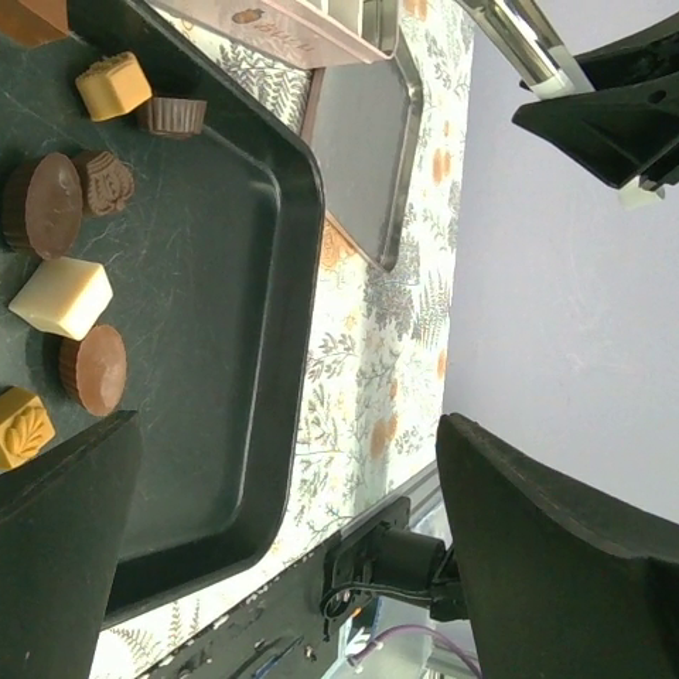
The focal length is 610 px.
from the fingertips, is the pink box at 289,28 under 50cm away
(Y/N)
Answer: Y
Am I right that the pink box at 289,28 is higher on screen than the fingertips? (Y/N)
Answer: Y
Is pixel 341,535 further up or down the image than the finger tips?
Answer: down
